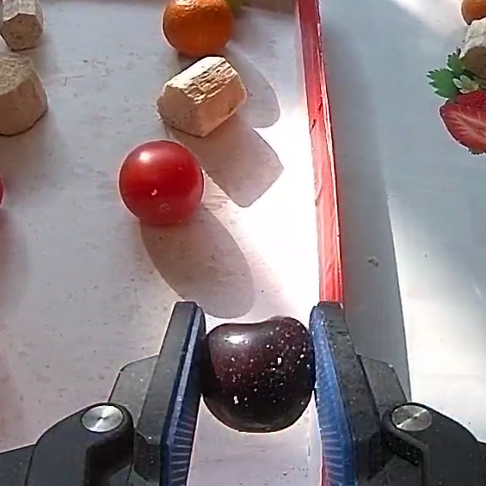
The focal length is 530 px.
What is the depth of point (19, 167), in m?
0.214
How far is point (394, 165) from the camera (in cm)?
24.1
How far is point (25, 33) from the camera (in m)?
0.254
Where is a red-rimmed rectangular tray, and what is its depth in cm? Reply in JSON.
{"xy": [321, 133], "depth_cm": 21.4}
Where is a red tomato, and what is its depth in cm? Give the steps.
Location: (159, 182)
Opposite edges: (118, 183), (205, 183)
Size in the image = 205 - 118 = 87 px
Real size ≈ 3.2 cm
Depth = focal length * real size / size in the image = 530 * 3.2 / 87 = 19.5 cm
